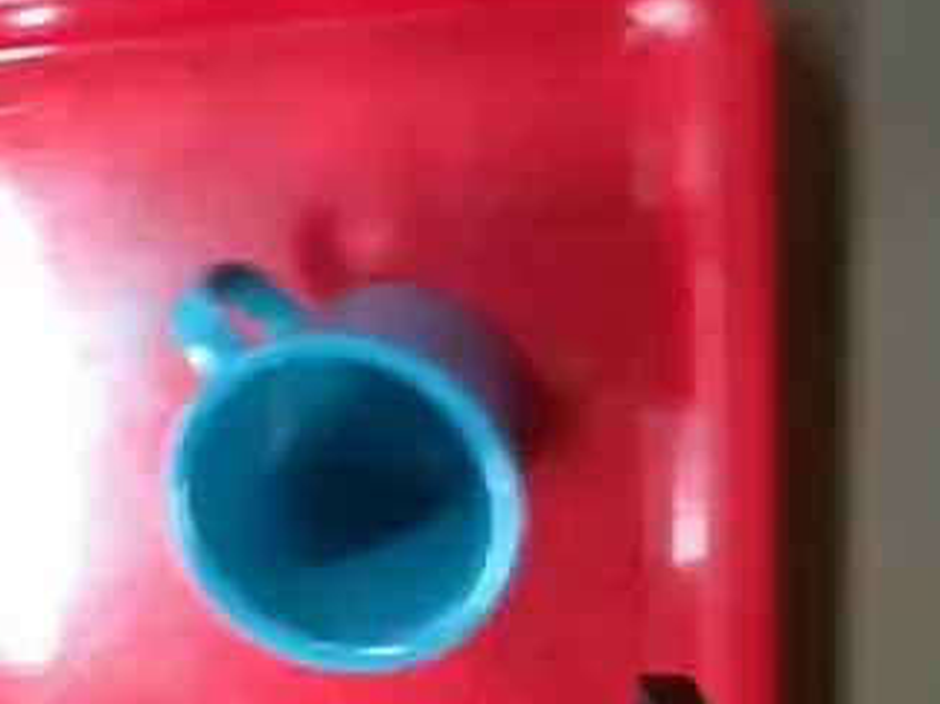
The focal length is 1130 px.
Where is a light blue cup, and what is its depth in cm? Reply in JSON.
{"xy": [344, 501], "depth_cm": 29.7}
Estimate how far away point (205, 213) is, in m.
0.30
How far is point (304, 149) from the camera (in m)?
0.29
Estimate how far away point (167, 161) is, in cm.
29.7
